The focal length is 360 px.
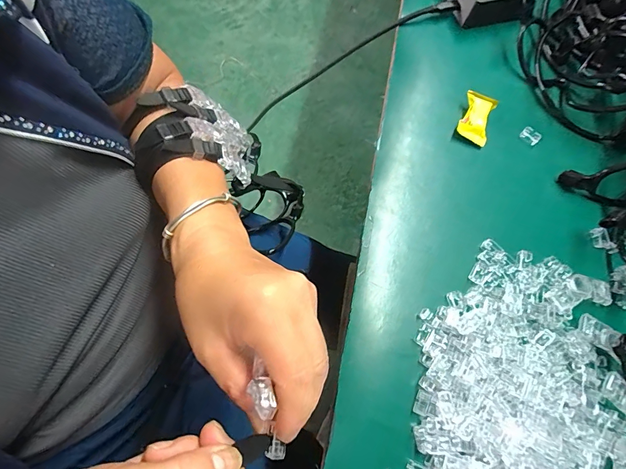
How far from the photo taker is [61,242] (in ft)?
0.752

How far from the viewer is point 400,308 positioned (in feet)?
0.948

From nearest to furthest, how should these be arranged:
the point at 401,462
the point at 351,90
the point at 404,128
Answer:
the point at 401,462
the point at 404,128
the point at 351,90

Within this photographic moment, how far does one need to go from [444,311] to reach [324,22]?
4.286ft

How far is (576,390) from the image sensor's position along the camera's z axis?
269 millimetres

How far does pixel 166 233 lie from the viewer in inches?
8.91

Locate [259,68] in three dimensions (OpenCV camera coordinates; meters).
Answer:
(-0.180, -0.557, 1.213)

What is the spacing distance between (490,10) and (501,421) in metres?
0.382

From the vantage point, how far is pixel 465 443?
9.76 inches

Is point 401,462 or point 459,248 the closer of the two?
point 401,462

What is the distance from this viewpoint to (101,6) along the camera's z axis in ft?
0.719

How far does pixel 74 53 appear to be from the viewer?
208 millimetres

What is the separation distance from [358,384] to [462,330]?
0.293 feet

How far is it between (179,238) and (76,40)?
0.127m

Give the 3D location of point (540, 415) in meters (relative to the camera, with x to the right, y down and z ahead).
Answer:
(0.162, 0.128, 0.257)

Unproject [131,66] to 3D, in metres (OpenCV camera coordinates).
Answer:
(-0.126, -0.116, 0.249)

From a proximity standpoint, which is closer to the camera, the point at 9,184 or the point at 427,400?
the point at 9,184

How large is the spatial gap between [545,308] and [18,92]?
37.6 cm

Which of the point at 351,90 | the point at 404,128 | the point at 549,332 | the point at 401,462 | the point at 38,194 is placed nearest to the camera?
the point at 38,194

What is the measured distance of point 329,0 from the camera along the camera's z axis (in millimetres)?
1322

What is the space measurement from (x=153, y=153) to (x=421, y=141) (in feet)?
0.774

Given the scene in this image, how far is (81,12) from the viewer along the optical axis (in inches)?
8.09

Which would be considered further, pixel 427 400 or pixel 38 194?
pixel 427 400
